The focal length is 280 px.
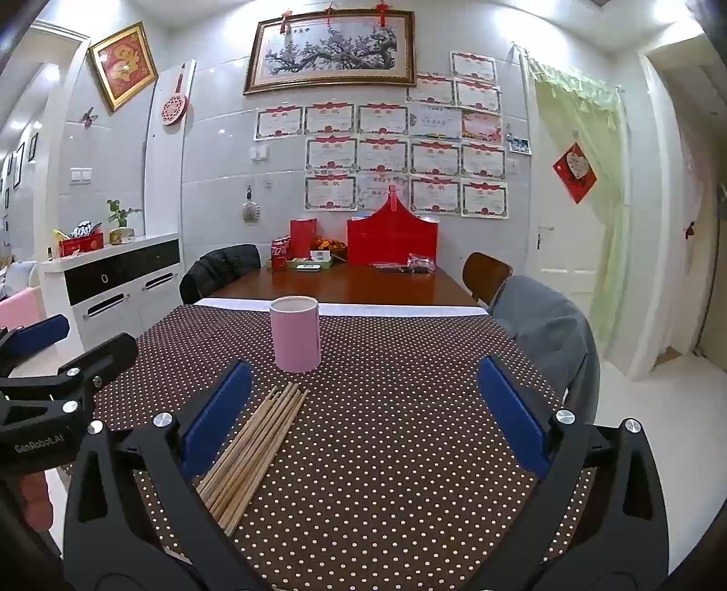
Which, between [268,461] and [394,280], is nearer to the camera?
[268,461]

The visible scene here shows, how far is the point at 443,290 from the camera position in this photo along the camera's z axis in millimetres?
777

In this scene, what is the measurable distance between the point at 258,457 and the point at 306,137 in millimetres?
1312

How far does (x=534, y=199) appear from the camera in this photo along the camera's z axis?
1233 mm

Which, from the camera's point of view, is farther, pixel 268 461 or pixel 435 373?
pixel 435 373

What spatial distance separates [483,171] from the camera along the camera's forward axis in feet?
3.980

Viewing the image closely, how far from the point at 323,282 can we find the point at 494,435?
675mm

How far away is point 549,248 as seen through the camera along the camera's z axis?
1.281 meters

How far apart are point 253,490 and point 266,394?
16.0 centimetres

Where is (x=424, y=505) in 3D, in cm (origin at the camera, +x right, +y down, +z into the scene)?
(4.9, 19.0, 17.7)

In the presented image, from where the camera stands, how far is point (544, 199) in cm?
123.2

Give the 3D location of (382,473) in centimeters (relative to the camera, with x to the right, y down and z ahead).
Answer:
(1.6, 18.1, 21.8)

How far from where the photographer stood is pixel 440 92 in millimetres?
1141

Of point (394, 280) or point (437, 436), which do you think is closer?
point (437, 436)

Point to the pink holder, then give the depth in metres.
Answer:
[295,334], 0.377 metres

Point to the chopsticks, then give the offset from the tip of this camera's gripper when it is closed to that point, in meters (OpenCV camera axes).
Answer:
[254, 450], offset (-0.114, 0.137, 0.103)

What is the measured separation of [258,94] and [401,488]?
1.602 meters

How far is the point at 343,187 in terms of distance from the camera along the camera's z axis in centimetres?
125.0

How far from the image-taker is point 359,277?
36.78 inches
